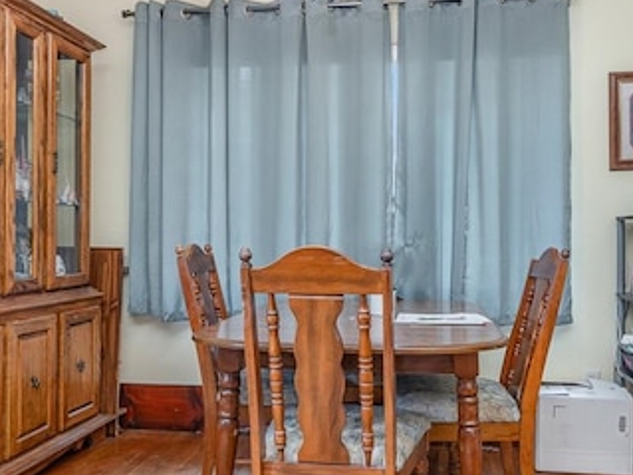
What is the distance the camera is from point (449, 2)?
10.7 ft

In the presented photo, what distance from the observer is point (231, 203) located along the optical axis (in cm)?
343

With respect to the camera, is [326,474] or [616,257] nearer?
[326,474]

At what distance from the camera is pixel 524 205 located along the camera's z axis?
3.20 metres

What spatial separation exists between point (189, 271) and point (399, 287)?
1.25 m

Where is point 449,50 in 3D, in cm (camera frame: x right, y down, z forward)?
(67, -94, 326)

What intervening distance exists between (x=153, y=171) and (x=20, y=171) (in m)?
0.74

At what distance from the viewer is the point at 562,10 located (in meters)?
3.16

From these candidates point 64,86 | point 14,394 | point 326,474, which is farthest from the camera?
point 64,86

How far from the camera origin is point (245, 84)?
135 inches

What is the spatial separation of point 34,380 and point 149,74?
1.63m

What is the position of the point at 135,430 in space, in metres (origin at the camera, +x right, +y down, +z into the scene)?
(-0.96, 1.02, 3.64)

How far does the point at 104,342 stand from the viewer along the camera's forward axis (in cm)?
355

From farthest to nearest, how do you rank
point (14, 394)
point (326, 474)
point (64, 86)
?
1. point (64, 86)
2. point (14, 394)
3. point (326, 474)

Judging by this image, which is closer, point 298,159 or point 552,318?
point 552,318

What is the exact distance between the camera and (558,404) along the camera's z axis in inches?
115

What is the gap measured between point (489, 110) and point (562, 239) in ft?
2.38

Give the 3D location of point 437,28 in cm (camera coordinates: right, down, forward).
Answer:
(61, -105, 326)

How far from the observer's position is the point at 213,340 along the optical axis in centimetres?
204

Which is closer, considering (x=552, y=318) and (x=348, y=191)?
(x=552, y=318)

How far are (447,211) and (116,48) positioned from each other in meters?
2.05

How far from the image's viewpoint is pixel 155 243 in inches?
139

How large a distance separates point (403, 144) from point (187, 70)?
1216mm
